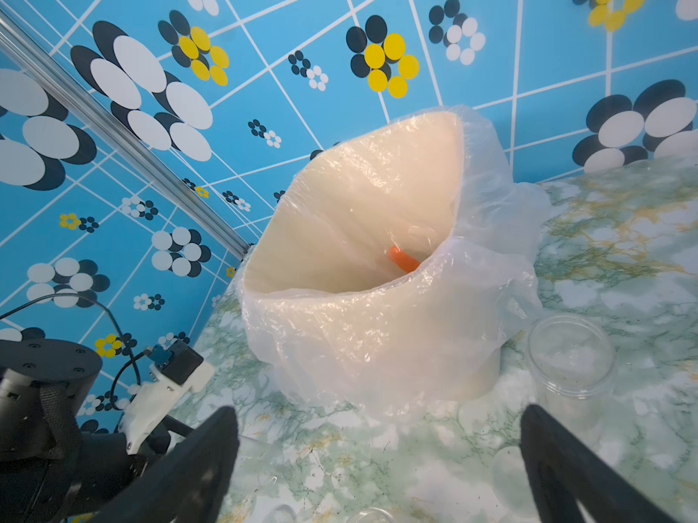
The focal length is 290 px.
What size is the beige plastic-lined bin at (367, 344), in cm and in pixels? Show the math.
Physical size ≈ 26.0 cm
Edge pixels: (328, 404), (477, 113)
Apparent size = √((477 − 328)² + (404 − 113)²) = 327 px
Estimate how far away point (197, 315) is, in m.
0.793
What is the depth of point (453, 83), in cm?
46.0
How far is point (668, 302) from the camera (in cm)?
34.2
